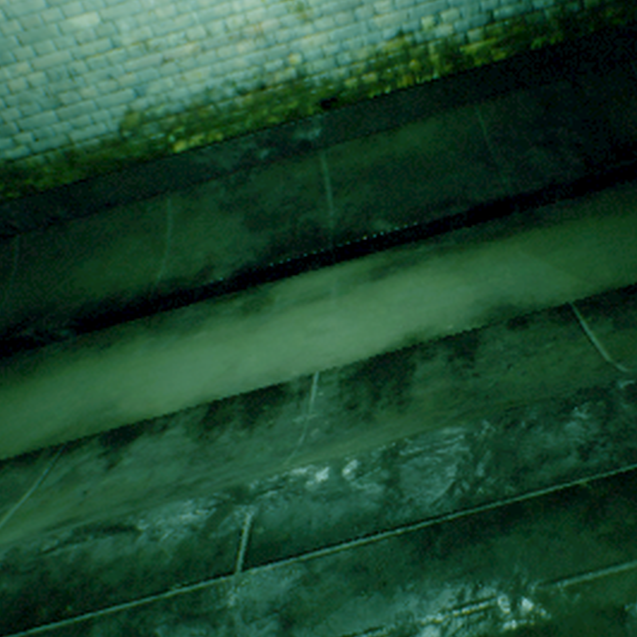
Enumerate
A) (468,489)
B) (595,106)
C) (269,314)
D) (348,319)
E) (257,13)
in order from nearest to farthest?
(468,489) → (348,319) → (269,314) → (595,106) → (257,13)

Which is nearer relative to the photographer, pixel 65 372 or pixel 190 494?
pixel 190 494

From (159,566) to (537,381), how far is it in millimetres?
1468

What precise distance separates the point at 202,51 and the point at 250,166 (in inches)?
35.3

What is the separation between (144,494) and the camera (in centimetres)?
305

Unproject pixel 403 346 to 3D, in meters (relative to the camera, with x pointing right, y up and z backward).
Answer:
(0.46, -0.15, -3.92)

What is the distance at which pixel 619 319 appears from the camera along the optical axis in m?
3.15

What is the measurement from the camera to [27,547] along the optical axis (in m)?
2.58

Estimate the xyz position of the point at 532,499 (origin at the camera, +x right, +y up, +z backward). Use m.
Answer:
(0.57, -0.47, -1.92)

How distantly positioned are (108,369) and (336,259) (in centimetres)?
157

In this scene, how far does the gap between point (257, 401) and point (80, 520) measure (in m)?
0.98

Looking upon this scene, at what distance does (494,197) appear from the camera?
5.04 m

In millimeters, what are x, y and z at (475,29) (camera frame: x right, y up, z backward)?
(1251, 2227, -5913)

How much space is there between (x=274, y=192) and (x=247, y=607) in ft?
14.7

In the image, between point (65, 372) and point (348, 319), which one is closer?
point (348, 319)

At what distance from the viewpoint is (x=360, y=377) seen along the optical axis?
351 centimetres

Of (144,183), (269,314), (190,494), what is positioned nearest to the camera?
(190,494)

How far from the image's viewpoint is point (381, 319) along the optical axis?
4277 mm

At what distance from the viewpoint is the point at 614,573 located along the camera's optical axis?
161 centimetres

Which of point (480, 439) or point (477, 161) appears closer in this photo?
point (480, 439)

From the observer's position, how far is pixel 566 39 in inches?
232

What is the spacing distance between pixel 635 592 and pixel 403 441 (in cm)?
93

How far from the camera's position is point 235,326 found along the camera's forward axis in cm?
487
